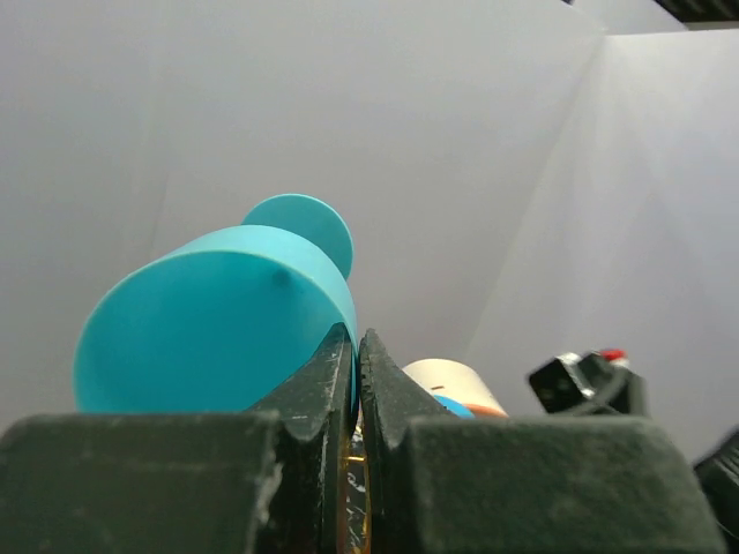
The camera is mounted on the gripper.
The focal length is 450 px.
> What's the distance from my viewpoint to the surface at (649, 98)?
Maybe 80.9 centimeters.
> Q: distance between the surface at (596, 193) and the surface at (491, 154)?
Around 22.1 centimeters.
> Estimate the distance between the camera and the surface at (491, 154).
It's 92.7 centimeters away.
> depth from camera for the surface at (596, 193)
About 89.3 centimeters.
> Which has the lower depth value, the surface at (233, 343) or the surface at (364, 208)?
I'd say the surface at (233, 343).
